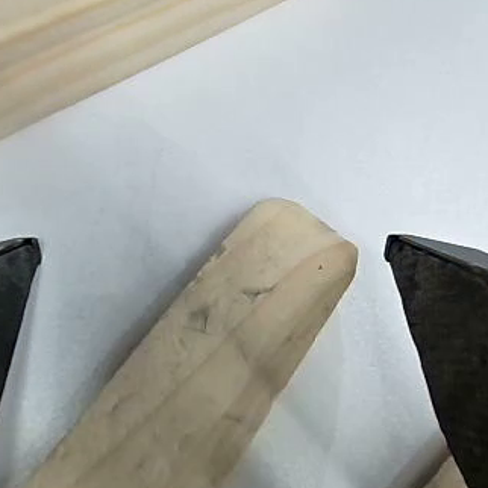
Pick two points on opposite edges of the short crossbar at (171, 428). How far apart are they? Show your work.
Actual size ≈ 2.8 cm
Edge pixels: (111, 380), (228, 474)
Size in pixels = √((228 − 111)² + (474 − 380)²) = 150 px
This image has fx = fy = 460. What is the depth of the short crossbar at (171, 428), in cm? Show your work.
Distance = focal length × actual size / size in pixels = 460 × 2.8 / 150 = 8.6 cm
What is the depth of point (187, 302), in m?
0.088
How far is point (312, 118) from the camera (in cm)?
12.4
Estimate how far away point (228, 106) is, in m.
0.122
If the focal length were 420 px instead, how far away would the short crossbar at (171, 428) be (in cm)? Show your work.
Distance = focal length × actual size / size in pixels = 420 × 2.8 / 150 = 7.8 cm
